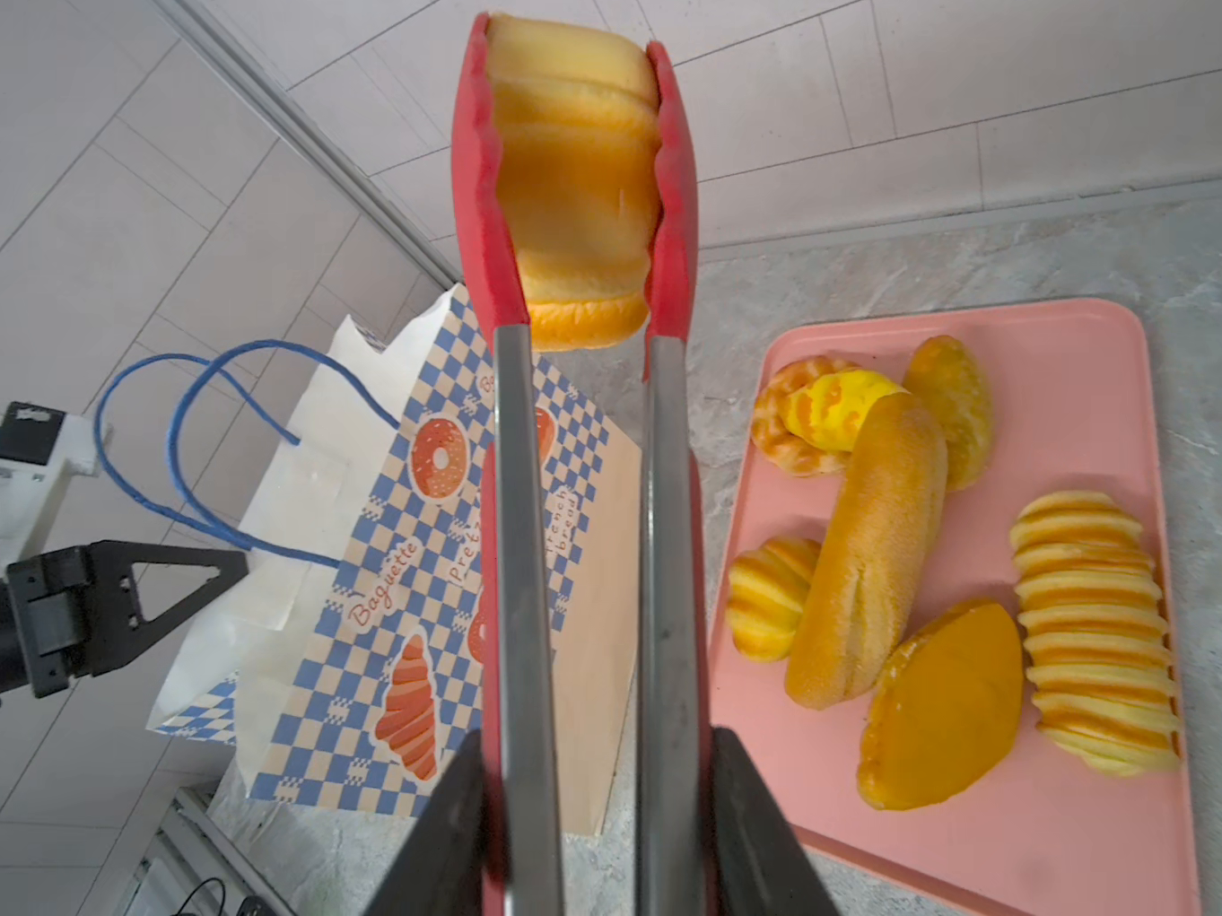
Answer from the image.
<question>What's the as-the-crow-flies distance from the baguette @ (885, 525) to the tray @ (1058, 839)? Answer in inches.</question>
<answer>6.9 in</answer>
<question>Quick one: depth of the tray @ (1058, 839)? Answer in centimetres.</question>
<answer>32.6 cm</answer>
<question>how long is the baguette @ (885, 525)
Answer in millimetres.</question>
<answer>186 mm</answer>
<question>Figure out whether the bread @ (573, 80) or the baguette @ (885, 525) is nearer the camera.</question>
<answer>The bread</answer>
